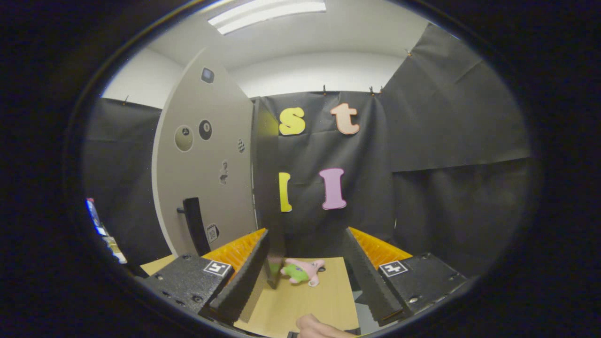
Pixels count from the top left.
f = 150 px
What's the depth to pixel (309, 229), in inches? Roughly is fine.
34in
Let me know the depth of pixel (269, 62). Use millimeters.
1415mm
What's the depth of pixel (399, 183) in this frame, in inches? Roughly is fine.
29in
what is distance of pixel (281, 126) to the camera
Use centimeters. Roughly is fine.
90cm
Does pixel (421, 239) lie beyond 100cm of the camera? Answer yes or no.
No
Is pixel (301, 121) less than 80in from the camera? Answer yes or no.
Yes
